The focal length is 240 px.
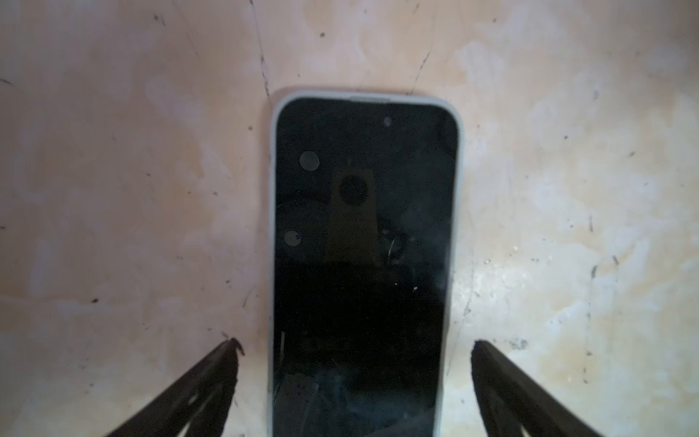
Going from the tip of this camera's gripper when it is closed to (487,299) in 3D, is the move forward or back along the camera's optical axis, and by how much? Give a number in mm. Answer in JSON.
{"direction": "forward", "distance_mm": 19}

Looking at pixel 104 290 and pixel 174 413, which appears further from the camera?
pixel 104 290

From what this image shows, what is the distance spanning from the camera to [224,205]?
106 mm

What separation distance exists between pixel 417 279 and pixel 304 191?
57 millimetres

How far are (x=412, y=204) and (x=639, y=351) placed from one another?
5.08 inches

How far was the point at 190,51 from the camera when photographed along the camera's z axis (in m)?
0.100

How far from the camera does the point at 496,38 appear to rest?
102 mm

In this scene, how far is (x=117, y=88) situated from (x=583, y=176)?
201 millimetres

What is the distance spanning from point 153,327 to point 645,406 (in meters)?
0.234

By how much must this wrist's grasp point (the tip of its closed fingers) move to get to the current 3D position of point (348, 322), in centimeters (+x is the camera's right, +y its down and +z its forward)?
(-0.2, -0.8, 1.1)

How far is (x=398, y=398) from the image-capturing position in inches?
4.29

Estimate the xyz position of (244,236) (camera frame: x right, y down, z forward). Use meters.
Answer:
(-0.048, 0.009, 0.108)

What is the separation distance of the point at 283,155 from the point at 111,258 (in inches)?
3.45

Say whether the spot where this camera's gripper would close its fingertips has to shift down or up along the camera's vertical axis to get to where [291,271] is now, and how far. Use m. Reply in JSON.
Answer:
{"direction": "up", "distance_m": 0.030}

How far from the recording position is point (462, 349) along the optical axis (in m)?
0.115

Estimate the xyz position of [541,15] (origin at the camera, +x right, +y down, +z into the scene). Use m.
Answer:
(0.077, -0.078, 0.102)

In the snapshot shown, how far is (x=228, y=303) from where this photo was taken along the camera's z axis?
0.360ft

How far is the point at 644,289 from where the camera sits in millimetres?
113

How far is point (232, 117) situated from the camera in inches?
4.05

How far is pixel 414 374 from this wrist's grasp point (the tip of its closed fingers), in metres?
0.033

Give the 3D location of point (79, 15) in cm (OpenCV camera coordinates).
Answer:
(-11.0, -7.4, 9.8)

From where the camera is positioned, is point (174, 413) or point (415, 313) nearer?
point (174, 413)

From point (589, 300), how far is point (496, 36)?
11.8 cm

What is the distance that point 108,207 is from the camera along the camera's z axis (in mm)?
105

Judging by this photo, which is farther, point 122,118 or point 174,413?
point 122,118
